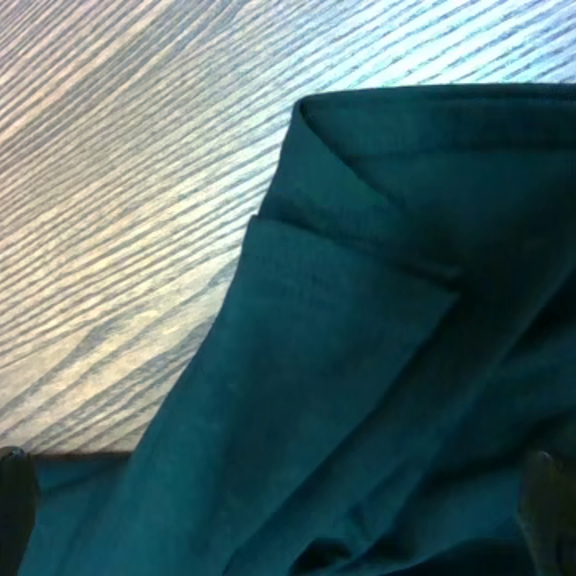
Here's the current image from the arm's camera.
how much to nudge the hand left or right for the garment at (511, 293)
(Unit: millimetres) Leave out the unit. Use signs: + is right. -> 75
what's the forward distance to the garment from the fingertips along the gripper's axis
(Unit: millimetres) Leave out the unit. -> 79
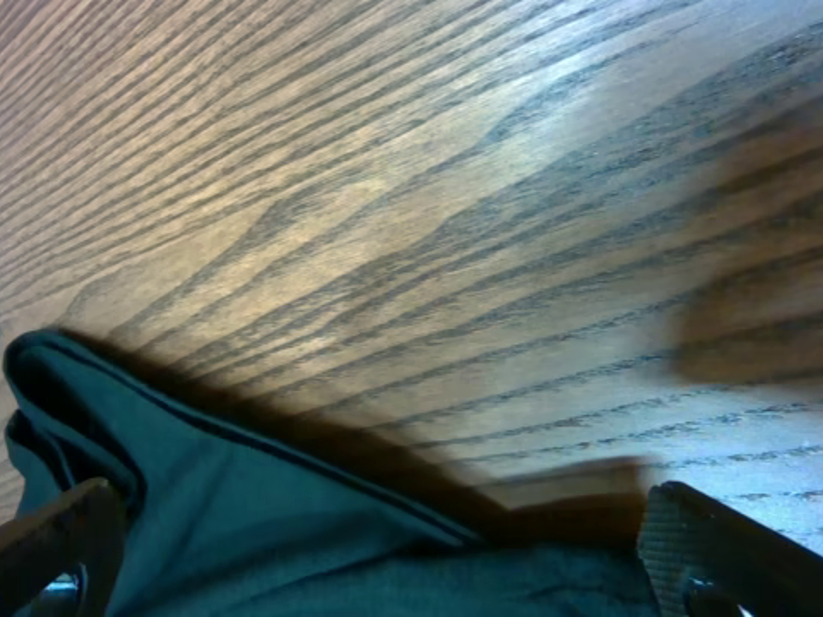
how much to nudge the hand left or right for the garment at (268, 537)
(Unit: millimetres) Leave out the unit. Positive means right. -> -39
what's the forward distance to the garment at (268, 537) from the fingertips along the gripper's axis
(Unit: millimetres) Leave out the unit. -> 66
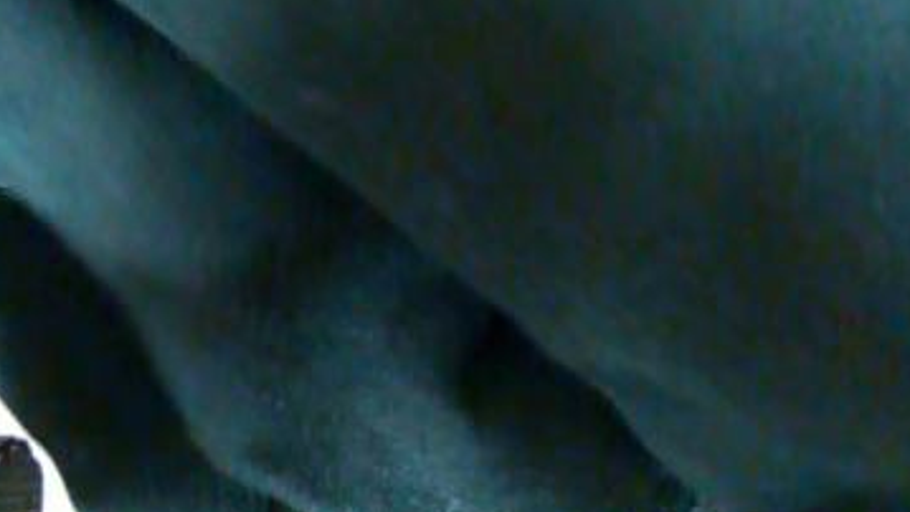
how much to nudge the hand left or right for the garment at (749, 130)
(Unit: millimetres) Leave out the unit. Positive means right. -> 36
